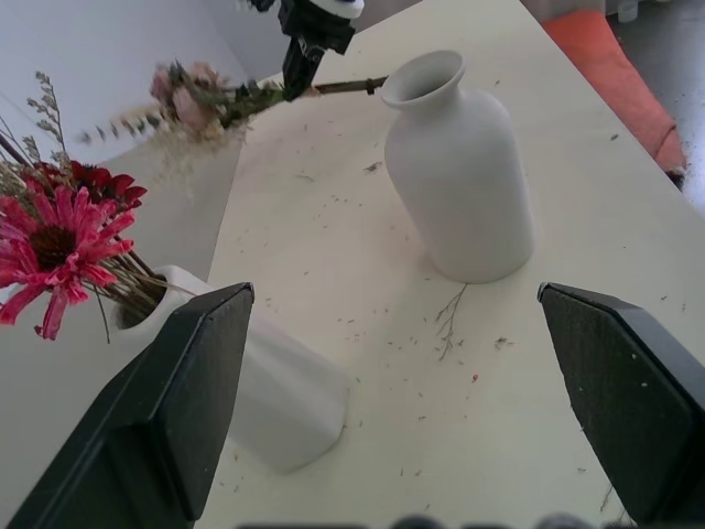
Prompt: What is the Euclidean distance between the surface at [637, 417] and the surface at [418, 348]?
a: 32.5 cm b: 22.1 cm
Response: b

Prompt: Please tell me the depth of the surface at [365, 357] as seen from the camera.
a: 46.6 cm b: 111.3 cm c: 30.2 cm d: 72.1 cm
Response: c

Prompt: What's the z-distance of the surface at [693, 308] from the camera?
a: 44.3 cm b: 86.5 cm c: 22.7 cm d: 168.9 cm
Response: c

